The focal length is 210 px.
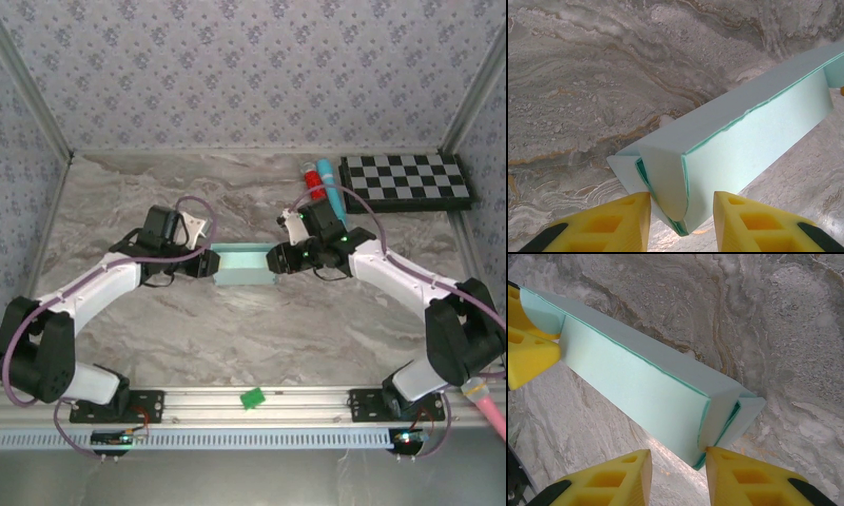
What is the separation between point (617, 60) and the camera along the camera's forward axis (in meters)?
0.197

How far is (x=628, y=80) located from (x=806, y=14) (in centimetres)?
33.4

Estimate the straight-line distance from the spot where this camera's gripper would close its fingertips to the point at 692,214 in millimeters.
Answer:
14

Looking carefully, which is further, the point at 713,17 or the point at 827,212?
the point at 827,212

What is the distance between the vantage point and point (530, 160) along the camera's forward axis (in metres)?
0.156

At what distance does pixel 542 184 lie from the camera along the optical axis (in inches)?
6.17

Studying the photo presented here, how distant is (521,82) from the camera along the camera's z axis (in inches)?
6.34

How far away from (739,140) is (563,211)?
0.144 metres

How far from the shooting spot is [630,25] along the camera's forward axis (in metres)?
0.208

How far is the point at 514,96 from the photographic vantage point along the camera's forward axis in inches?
6.22

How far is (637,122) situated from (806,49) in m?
0.303

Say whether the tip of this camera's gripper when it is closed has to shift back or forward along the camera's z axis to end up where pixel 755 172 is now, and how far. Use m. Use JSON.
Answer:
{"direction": "forward", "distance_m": 0.034}

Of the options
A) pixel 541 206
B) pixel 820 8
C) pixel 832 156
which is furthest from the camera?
pixel 820 8

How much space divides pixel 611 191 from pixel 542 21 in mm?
157

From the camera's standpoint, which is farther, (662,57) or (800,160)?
(800,160)

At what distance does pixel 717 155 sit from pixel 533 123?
145 mm

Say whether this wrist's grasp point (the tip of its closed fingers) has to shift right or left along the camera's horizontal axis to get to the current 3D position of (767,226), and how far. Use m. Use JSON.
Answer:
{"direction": "right", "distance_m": 0.029}

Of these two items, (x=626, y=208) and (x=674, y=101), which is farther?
(x=674, y=101)

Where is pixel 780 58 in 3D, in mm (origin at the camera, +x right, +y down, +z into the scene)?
(148, -100, 298)

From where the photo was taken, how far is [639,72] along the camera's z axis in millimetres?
204

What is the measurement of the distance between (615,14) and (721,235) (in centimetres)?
21.3

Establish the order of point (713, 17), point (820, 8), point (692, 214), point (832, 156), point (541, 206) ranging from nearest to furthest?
1. point (692, 214)
2. point (541, 206)
3. point (713, 17)
4. point (832, 156)
5. point (820, 8)

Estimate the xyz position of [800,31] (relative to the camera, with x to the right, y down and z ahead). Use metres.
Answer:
(0.197, -0.154, 0.330)

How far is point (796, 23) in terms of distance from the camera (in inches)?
12.95

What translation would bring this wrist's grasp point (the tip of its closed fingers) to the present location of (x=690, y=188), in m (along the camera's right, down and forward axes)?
(0.004, -0.005, 0.006)

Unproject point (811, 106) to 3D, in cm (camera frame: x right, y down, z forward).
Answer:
(10.0, -1.5, 15.3)

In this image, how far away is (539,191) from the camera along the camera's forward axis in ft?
0.509
